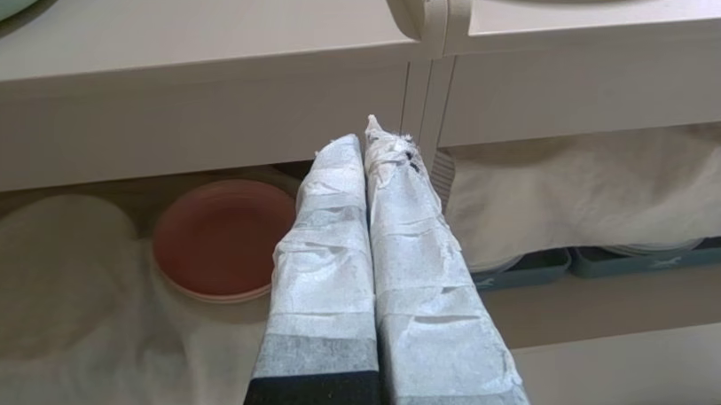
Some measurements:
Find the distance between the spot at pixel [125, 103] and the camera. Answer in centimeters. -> About 31.2 centimeters.
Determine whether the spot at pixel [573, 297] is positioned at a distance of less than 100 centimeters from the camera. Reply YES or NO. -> YES
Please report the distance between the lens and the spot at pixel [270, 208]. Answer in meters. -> About 0.744 meters.
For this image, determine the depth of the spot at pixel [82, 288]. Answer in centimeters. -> Roughly 67.2 centimeters.
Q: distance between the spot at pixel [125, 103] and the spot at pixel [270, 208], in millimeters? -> Straight line: 436 millimeters.
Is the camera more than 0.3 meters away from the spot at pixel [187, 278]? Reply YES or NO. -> YES
